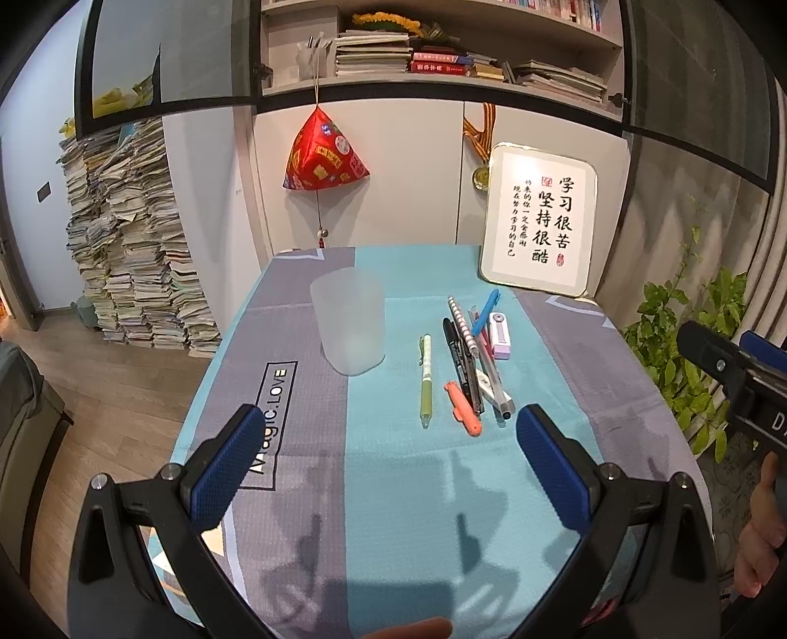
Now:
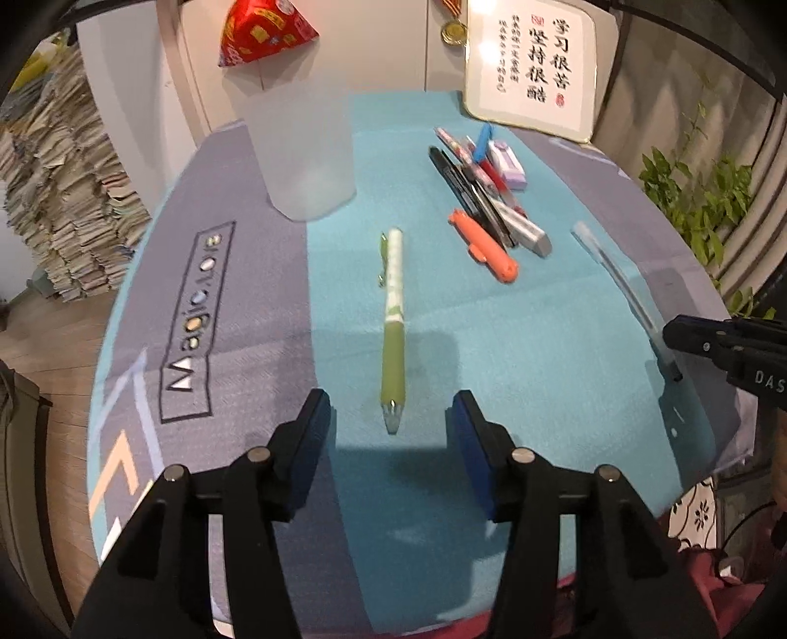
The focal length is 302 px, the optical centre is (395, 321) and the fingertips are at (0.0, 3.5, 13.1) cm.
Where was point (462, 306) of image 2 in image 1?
[441, 450]
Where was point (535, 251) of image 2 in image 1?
[500, 413]
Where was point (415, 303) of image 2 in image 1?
[412, 445]
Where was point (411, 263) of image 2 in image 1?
[414, 416]
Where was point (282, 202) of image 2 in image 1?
[332, 356]
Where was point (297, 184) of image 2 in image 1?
[343, 346]
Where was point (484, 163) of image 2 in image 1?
[482, 334]
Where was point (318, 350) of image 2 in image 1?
[348, 466]
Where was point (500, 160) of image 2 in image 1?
[494, 333]
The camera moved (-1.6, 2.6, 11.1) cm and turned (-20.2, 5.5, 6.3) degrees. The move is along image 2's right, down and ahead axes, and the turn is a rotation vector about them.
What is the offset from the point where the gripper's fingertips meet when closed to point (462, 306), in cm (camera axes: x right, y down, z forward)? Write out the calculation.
Same point in image 1: (441, 450)
Lens distortion: too large to triangulate
Estimated depth ~ 17.0 cm
Right of the camera = (x - centre x) * depth / focal length = (462 - 395) * 17.0 / 302 = 3.8 cm
Down from the camera = (y - centre y) * depth / focal length = (306 - 321) * 17.0 / 302 = -0.8 cm
Offset = (right, down, depth) - fingertips = (3.8, -0.8, 17.0) - (0.0, 3.5, 13.1) = (3.8, -4.3, 3.9) cm
Would closing now pinch that exact spot? no
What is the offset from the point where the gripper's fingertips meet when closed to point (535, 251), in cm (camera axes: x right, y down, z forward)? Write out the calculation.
Same point in image 1: (500, 413)
Lens distortion: small
Corrected for the turn = (500, 413) rotated by (20.2, -5.5, -6.3) degrees = (468, 293)
Disparity in x = 468 - 535 = -67 px
Pixels from centre = 468 - 395 = 73 px
Depth = (focal length * move right - pixels from centre * move ahead) / disparity = (302 * (-1.6) - 73 * 11.1) / (-67) = (-483.2 - 810.3) / (-67) = -1293.5 / (-67) = 19.3 cm
Right of the camera ~ 9.9 cm
Down from the camera ~ -4.9 cm
Offset = (right, down, depth) - fingertips = (9.9, -4.9, 19.3) - (0.0, 3.5, 13.1) = (9.9, -8.4, 6.2) cm
Would closing now pinch that exact spot? no
